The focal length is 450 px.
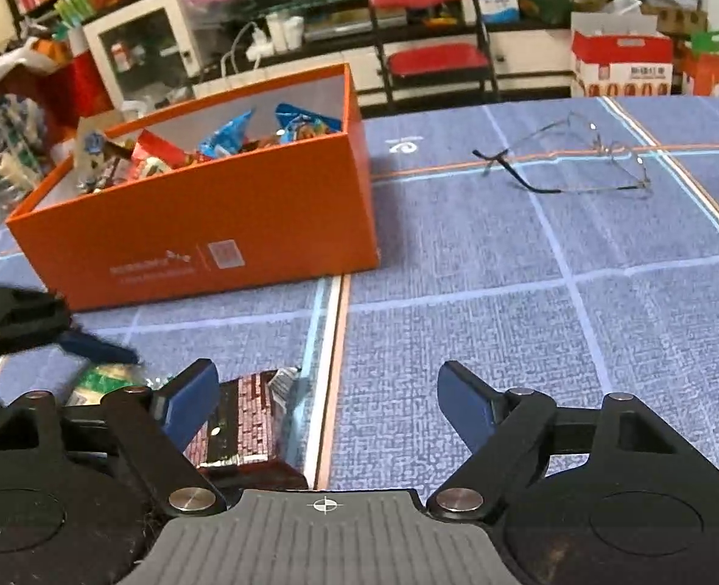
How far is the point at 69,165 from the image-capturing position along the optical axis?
14.55 inches

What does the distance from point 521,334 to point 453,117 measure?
0.32m

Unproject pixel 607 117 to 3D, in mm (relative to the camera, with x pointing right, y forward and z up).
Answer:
(281, 427, 189)

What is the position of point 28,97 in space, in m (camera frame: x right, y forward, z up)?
(-1.264, 1.277, 0.731)

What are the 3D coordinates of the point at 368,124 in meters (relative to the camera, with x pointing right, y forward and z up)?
(0.011, 0.509, 0.197)

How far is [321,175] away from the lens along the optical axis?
0.27 m

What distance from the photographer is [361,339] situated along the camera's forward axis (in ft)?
0.90

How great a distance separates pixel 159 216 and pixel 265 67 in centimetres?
135.8

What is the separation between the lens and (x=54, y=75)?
4.525ft

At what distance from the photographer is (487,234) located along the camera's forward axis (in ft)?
1.05

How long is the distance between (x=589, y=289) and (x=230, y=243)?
238mm

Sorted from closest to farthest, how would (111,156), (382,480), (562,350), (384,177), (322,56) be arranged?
(382,480), (562,350), (111,156), (384,177), (322,56)

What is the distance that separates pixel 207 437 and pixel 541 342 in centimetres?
18.5

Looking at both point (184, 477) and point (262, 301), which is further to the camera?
point (262, 301)

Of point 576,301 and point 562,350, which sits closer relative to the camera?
point 562,350

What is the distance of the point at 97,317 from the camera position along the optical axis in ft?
1.12

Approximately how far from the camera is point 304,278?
32.1 cm

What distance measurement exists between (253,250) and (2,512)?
0.871 feet

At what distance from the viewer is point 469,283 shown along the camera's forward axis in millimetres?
289

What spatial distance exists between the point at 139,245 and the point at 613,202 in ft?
1.20

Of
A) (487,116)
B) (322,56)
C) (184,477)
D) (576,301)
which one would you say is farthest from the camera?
(322,56)

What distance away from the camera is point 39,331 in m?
0.24

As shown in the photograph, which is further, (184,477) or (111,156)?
(111,156)
